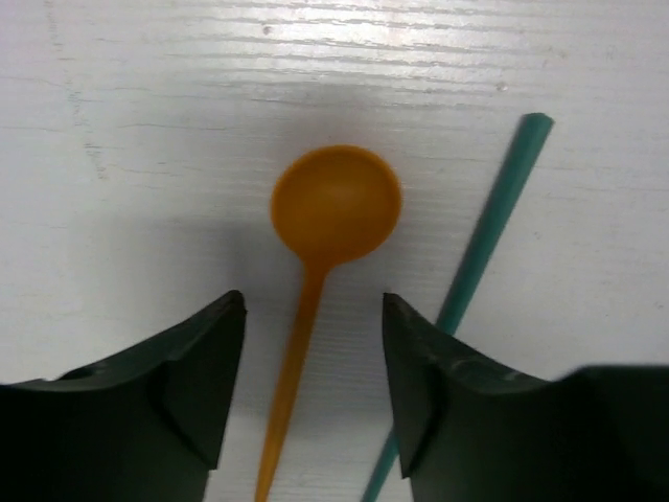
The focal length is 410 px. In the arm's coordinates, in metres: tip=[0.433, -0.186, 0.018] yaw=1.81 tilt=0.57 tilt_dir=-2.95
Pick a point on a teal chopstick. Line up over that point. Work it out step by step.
Teal chopstick: pixel (535, 126)
Where the gripper would land: (312, 297)
Error right in the picture: about 0.073 m
Error up in the picture: about 0.060 m
Picture right, in the arm's axes = (cos(yaw), sin(yaw)) = (cos(1.81), sin(1.81)) = (-0.237, 0.972)
Picture up, in the arm's axes = (-sin(yaw), cos(yaw)) = (-0.972, -0.237)
Move = error right * picture right + error up * picture up = 0.073 * (-0.237, 0.972) + 0.060 * (-0.972, -0.237) = (-0.076, 0.057) m
Goal = tip + move = (0.433, -0.186) + (-0.076, 0.057) = (0.357, -0.129) m
Distance to move = sqrt((-0.076)^2 + 0.057^2) = 0.095 m
Already lined up (within 0.02 m)? 0.095 >= 0.02, so no
